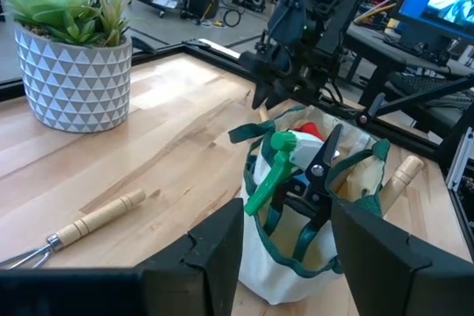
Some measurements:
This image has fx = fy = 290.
Input: After a 25 cm push forward along its pointing axis, is the end effector still shy of the light turned-wood tool handle located at (88,224)?
A. Yes B. No
Output: B
Input: Estimate the sideways and vertical offset of the light turned-wood tool handle located at (88,224) from the gripper's line of sight.
A. right 18.4 cm and down 9.9 cm B. right 18.4 cm and up 9.9 cm C. left 18.4 cm and up 9.9 cm D. left 18.4 cm and down 9.9 cm
Output: D
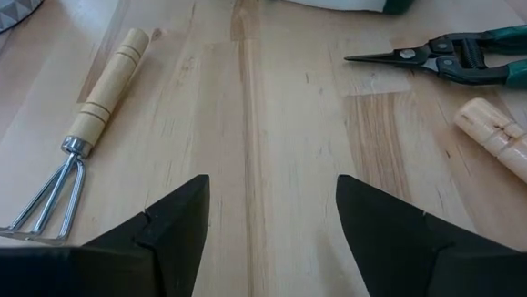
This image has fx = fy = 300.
Input: Estimate the sideways and vertical offset of the wooden handle located at (504,138) from the gripper's line of sight.
A. right 11.0 cm and up 0.7 cm B. left 11.0 cm and up 0.7 cm
Output: A
